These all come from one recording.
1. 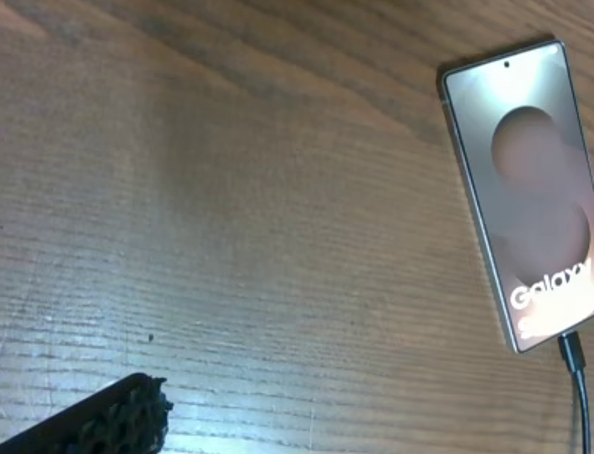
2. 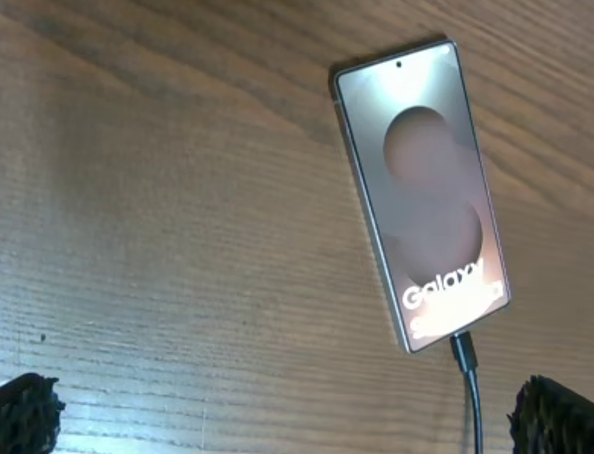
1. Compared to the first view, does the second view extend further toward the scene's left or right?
right
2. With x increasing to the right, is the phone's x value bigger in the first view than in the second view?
yes
